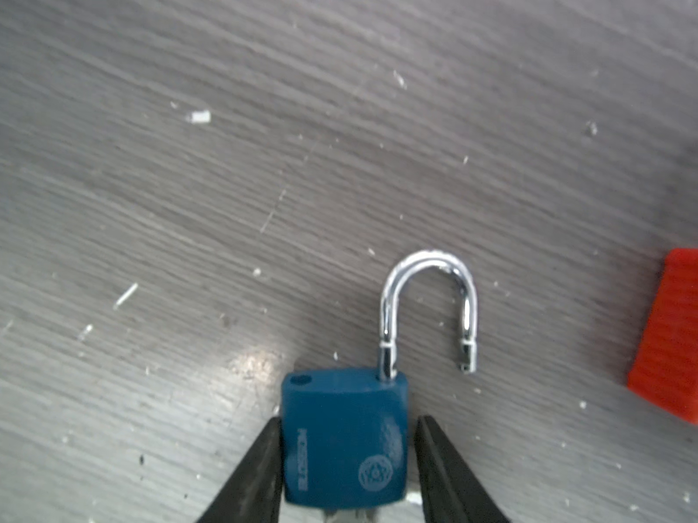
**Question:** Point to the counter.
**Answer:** [135, 181]

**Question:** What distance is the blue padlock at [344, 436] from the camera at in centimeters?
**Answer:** roughly 8.1 centimetres

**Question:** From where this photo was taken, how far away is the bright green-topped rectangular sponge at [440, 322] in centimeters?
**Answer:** I'd need a view that shows the bright green-topped rectangular sponge, and this one doesn't.

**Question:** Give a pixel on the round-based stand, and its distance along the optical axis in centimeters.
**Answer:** I can't see the round-based stand here.

